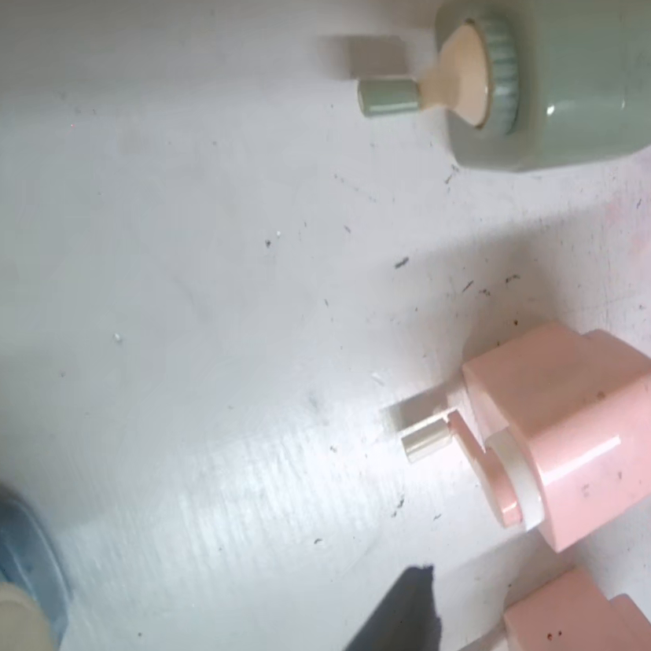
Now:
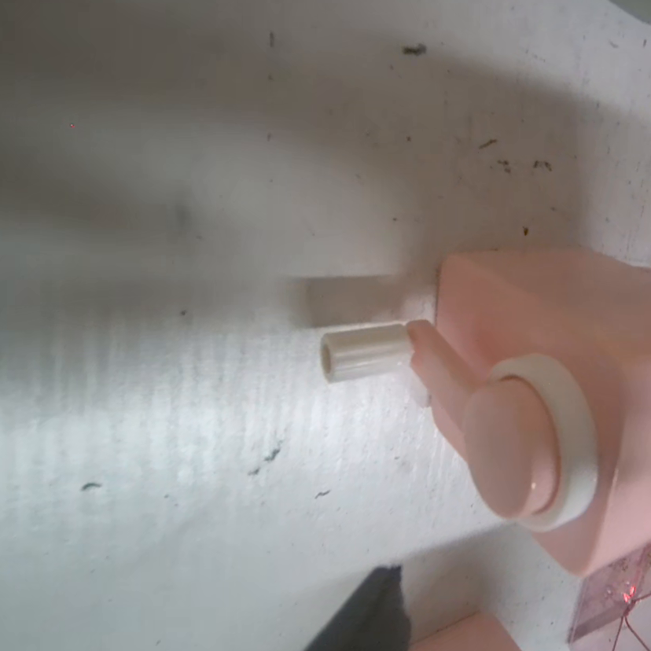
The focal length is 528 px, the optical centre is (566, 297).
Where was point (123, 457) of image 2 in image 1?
[326, 522]
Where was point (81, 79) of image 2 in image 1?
[253, 365]
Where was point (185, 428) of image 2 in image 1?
[351, 502]
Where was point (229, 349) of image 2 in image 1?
[359, 457]
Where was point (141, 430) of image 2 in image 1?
[330, 507]
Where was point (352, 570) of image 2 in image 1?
[471, 556]
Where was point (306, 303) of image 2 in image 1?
[390, 419]
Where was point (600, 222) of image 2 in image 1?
[574, 290]
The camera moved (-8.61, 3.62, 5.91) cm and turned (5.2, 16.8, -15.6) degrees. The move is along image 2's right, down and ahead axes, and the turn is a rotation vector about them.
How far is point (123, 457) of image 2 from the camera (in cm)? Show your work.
In image 1: (326, 522)
Lens distortion: small, but non-square pixels can throw off triangulation
Depth ~ 11.6 cm
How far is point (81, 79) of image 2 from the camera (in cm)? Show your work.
In image 1: (253, 365)
Lens distortion: small, but non-square pixels can throw off triangulation
Depth ~ 9.4 cm
